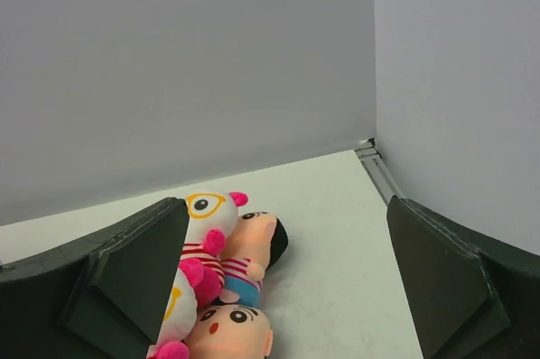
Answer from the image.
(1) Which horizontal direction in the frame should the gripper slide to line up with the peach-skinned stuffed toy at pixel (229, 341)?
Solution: Left
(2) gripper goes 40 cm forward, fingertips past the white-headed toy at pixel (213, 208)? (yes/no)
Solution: Yes
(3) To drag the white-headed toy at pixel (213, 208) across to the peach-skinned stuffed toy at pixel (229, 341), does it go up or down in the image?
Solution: Down
